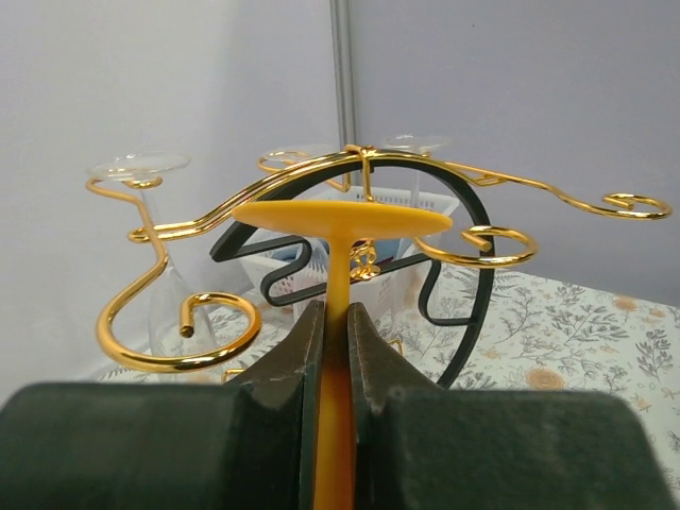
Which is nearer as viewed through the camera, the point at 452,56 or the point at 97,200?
the point at 97,200

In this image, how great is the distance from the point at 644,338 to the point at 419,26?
1.937ft

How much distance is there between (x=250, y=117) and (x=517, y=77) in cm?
43.0

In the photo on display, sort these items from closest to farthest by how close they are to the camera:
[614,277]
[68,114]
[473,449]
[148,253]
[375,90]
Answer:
[473,449]
[68,114]
[148,253]
[614,277]
[375,90]

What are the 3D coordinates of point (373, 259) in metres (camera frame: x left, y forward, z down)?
(-0.022, 0.292, -0.001)

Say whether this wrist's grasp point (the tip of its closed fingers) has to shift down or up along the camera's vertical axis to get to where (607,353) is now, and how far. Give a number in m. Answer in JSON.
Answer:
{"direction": "down", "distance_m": 0.094}

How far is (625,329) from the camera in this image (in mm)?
534

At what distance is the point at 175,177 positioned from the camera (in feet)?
1.922

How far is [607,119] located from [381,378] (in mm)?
679

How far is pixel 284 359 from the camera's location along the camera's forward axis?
0.092 m

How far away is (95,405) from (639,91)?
72.4 cm

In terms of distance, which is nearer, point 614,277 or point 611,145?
point 611,145

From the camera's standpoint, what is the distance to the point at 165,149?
564mm

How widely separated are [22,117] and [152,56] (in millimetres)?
171

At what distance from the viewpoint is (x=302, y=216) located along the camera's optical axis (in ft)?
0.382

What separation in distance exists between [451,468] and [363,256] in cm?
27.8

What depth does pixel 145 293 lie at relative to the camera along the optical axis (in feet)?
1.934

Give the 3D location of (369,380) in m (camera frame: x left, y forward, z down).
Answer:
(-0.005, 0.080, 0.023)

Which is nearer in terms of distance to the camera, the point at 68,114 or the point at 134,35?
the point at 68,114

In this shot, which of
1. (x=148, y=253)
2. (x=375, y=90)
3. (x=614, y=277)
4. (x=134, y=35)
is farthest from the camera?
(x=375, y=90)

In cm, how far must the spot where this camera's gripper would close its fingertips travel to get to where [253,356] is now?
42.1

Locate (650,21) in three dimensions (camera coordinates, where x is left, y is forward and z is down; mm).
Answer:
(-399, 530, -309)

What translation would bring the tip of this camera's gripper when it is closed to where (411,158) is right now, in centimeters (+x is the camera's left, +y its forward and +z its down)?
(-5.0, 12.3, -8.6)

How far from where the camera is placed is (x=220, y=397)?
1.33 inches

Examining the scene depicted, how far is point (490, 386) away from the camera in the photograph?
46.3 cm

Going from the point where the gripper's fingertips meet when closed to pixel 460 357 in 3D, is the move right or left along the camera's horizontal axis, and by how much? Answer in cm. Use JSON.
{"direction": "right", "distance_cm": 11.6}

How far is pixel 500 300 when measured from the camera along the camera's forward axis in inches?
24.46
